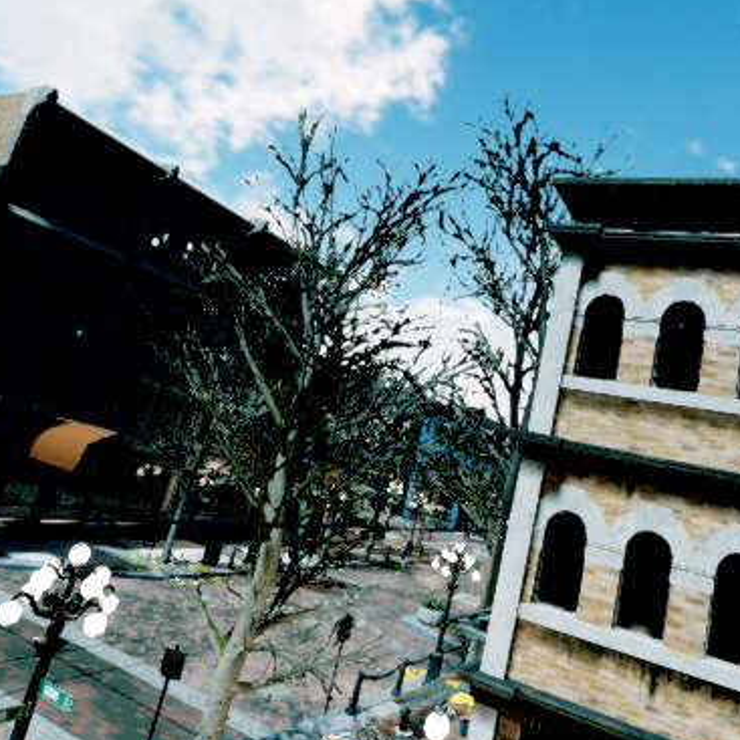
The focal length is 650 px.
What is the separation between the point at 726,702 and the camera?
6500 millimetres

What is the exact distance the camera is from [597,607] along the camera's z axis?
7367 millimetres

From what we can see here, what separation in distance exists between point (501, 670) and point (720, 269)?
215 inches

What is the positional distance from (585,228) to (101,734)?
465 inches

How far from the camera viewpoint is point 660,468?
722 centimetres

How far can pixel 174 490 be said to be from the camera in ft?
95.9

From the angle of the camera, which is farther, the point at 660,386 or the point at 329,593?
the point at 329,593

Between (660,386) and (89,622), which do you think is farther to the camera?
(89,622)

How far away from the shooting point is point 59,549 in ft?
80.0

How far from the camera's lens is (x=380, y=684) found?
17.6 meters

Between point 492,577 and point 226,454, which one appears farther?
point 492,577

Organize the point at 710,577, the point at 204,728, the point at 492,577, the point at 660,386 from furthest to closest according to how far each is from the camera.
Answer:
the point at 492,577
the point at 204,728
the point at 660,386
the point at 710,577

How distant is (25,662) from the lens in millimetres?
15001

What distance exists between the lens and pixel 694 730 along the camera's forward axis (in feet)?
21.7

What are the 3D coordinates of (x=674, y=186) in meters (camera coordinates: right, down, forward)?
(3.87, -2.33, 7.55)

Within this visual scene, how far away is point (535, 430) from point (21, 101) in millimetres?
22301

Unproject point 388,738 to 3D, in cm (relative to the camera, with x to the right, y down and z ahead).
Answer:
(51, 753, 1408)

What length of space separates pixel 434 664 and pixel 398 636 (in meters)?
5.11

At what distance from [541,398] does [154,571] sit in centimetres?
1927

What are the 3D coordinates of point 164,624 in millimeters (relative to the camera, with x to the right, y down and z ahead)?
(-5350, 6771, 19143)

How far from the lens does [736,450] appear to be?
689 centimetres

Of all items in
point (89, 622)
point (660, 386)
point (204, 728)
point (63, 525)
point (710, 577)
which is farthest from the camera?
point (63, 525)

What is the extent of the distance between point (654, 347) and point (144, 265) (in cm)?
2265
